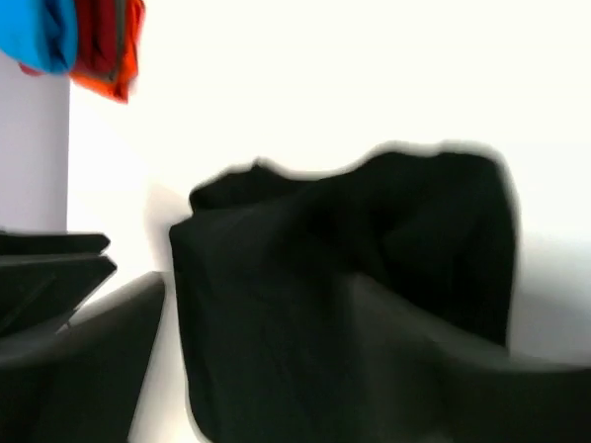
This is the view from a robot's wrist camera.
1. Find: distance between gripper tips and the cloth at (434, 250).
8.7 cm
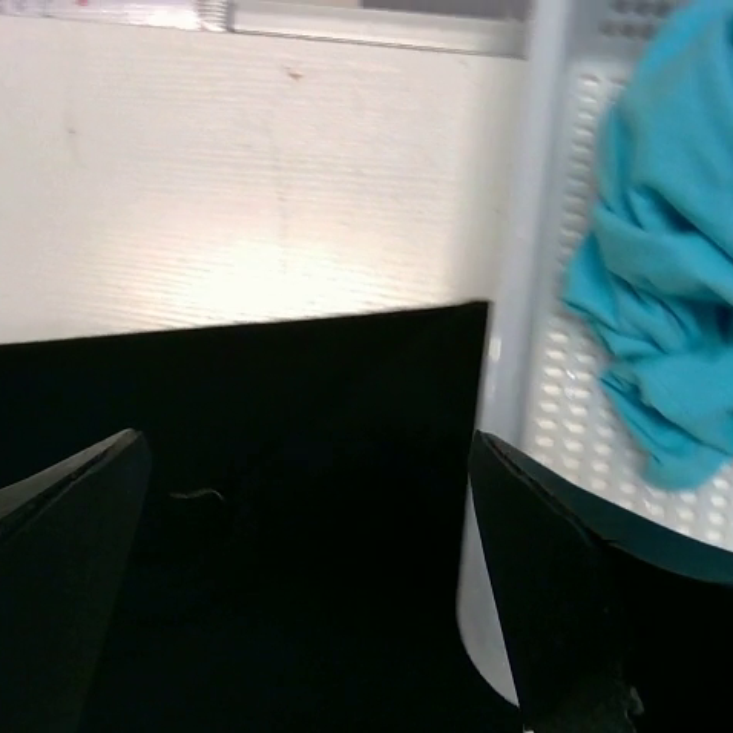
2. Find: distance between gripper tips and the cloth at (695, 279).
18.5 cm
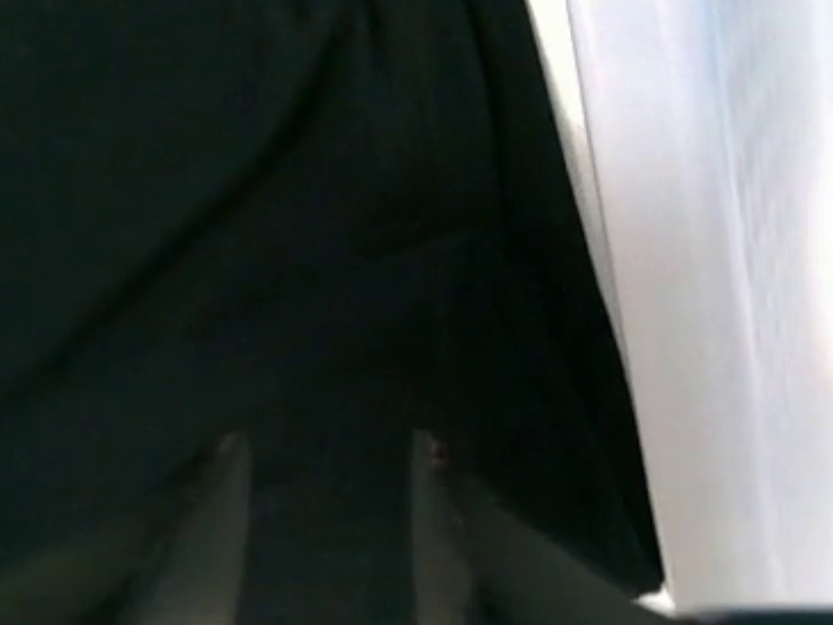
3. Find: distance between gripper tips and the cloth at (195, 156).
9.7 cm
